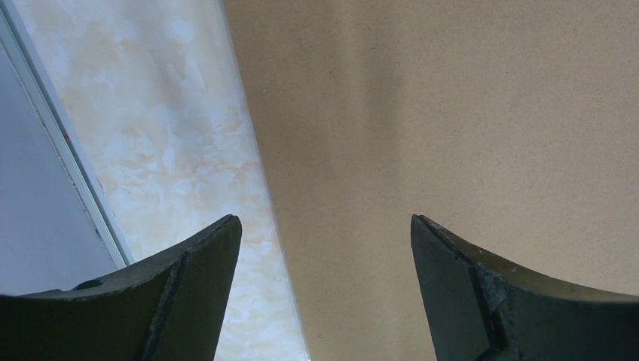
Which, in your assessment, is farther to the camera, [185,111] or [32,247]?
[32,247]

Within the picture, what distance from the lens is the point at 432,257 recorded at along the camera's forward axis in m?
0.120

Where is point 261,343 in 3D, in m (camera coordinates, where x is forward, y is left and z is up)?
(0.273, 0.054, -0.137)

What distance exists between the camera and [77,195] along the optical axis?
266 millimetres

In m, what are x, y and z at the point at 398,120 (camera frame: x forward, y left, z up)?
(0.202, -0.046, 0.037)

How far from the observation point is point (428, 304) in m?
0.125

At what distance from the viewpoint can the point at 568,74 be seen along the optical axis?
7.51 inches

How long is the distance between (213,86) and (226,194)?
0.072 m

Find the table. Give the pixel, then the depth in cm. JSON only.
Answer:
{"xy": [173, 135], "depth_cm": 21.1}

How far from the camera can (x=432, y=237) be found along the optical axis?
4.68 inches

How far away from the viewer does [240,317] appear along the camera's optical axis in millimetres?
264

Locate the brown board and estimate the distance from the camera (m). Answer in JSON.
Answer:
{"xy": [452, 113], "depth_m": 0.200}

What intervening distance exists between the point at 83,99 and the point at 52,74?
2.2cm

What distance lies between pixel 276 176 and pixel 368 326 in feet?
0.477

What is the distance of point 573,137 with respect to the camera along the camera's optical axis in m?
0.204

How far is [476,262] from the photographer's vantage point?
0.090 m

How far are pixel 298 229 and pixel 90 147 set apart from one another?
0.491 feet

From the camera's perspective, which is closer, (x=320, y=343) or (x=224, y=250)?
(x=224, y=250)
